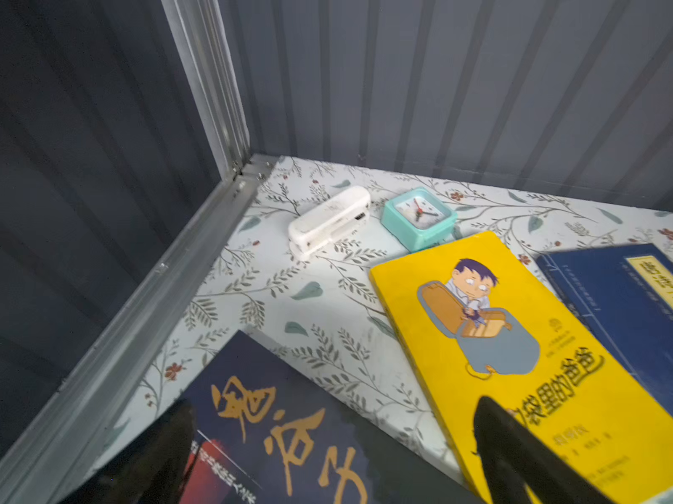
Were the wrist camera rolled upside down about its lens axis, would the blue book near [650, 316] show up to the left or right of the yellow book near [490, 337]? Left.
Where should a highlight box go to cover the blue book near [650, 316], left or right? Right.
